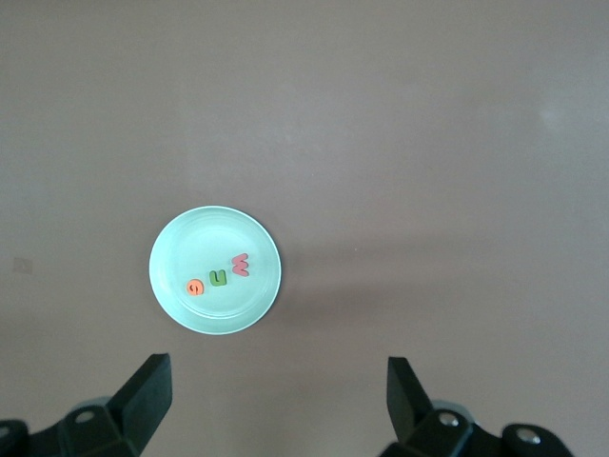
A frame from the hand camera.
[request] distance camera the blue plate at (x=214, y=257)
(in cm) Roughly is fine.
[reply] Approximately 57cm.
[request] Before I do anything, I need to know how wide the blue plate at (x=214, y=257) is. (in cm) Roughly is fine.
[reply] Approximately 20cm.
